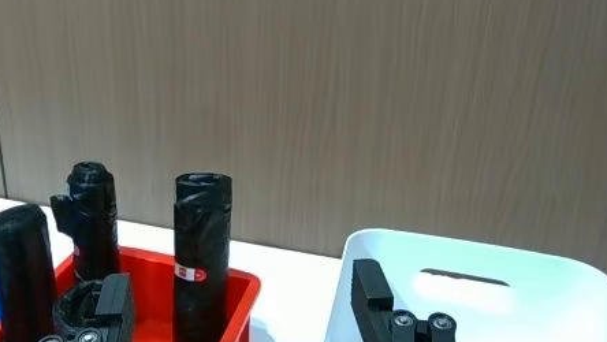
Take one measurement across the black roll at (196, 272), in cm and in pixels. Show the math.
Real span ≈ 4.0 cm
Edge pixels: (175, 272), (226, 272)
Apparent span = 226 - 175 = 51 px
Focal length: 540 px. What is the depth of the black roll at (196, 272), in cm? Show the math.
Distance from the camera = focal length × real span / apparent span = 540 × 4.0 / 51 = 42.4 cm
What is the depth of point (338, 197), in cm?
59.8
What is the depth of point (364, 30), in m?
0.536
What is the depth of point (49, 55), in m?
0.653
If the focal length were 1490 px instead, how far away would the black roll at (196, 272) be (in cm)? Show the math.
Distance from the camera = focal length × real span / apparent span = 1490 × 4.0 / 51 = 116.9 cm
